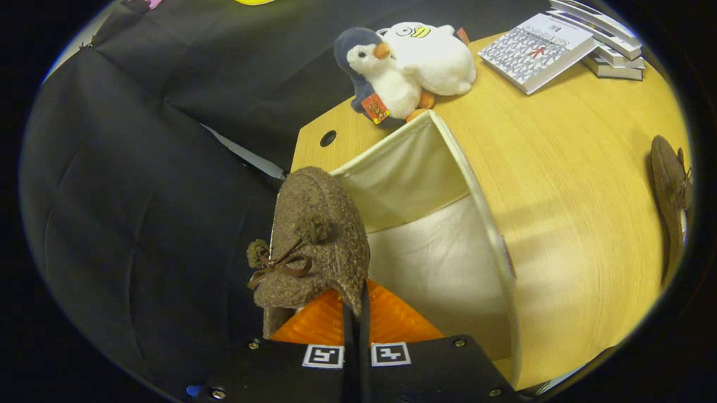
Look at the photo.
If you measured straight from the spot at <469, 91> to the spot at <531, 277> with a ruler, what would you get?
37.8 cm.
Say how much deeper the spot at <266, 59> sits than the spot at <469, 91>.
18.3 cm.
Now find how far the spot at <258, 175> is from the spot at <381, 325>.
91.5 cm.
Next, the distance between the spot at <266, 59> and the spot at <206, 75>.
22.2 cm.
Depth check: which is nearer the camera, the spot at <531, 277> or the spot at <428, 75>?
The spot at <531, 277>.
